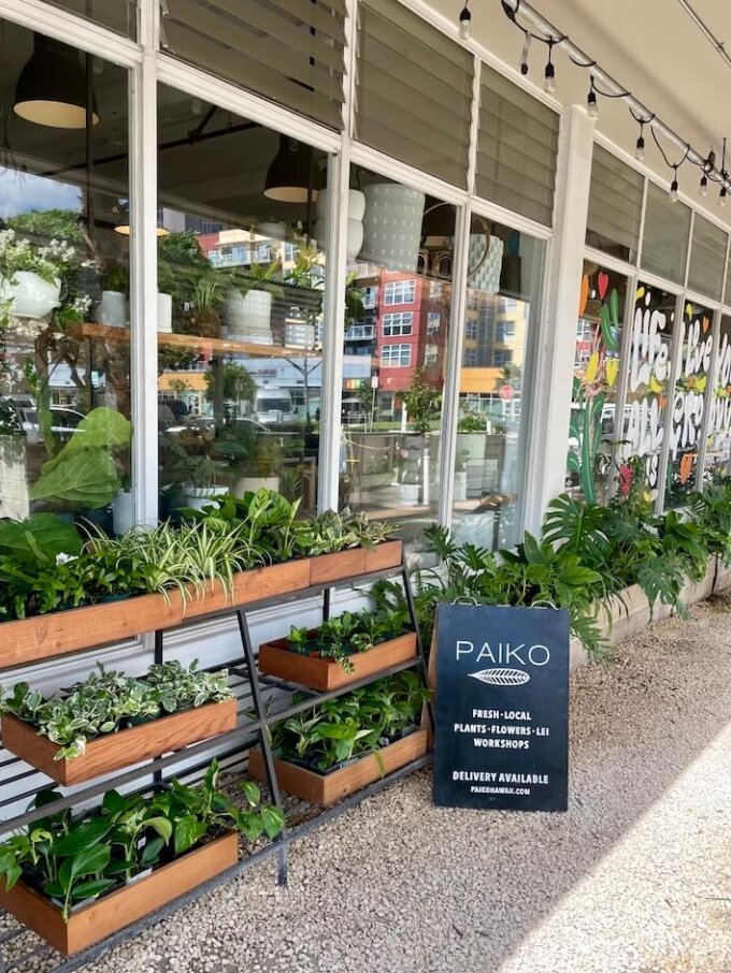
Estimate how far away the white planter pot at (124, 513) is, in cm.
240.4
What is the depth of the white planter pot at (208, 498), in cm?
263.9
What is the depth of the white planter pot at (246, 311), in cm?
282.4
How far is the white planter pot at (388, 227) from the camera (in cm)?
320.7
